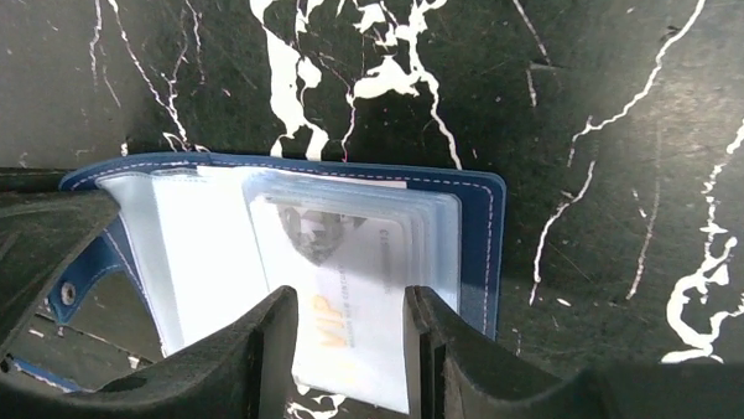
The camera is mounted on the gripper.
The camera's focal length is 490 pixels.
The white credit card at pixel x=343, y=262 or the card holder at pixel x=217, y=228: which one is nearer the fingertips? the white credit card
